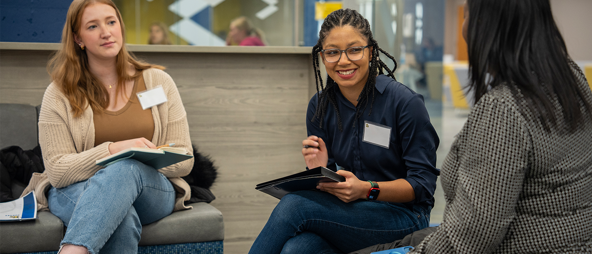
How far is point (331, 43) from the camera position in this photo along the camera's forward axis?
4.76 ft

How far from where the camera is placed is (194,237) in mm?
1773

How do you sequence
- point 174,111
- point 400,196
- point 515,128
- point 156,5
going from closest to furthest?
point 515,128 → point 400,196 → point 174,111 → point 156,5

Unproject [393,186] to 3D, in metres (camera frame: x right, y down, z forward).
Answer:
(0.29, 0.18, 1.30)

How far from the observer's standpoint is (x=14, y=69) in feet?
7.39

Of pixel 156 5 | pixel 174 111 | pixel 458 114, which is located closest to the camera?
pixel 174 111

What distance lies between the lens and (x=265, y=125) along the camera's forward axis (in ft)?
8.24

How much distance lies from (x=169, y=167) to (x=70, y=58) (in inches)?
24.7

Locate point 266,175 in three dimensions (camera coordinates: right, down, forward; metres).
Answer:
(-0.17, 0.28, 2.54)

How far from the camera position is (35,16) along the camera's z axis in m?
2.25

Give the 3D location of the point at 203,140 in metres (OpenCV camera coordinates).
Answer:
(-0.51, 0.08, 2.46)

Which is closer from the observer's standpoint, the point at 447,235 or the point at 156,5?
the point at 447,235

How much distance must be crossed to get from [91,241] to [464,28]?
4.01 feet

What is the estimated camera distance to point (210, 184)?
81.4 inches

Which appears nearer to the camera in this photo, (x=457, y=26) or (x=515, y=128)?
(x=515, y=128)

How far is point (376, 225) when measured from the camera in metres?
1.27

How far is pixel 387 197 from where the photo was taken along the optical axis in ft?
4.30

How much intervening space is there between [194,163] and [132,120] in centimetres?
33

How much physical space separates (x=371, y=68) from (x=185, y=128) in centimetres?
89

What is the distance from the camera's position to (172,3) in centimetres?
623

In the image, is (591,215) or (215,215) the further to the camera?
(215,215)

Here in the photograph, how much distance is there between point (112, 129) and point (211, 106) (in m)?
0.69

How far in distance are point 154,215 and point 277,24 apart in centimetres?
250
